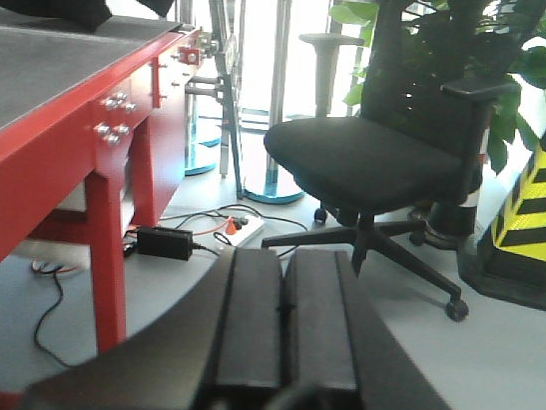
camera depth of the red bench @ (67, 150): 54 centimeters
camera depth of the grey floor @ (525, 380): 128 centimeters
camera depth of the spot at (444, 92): 107 centimeters
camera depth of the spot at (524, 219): 151 centimeters
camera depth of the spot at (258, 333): 9 centimeters
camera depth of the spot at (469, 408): 119 centimeters
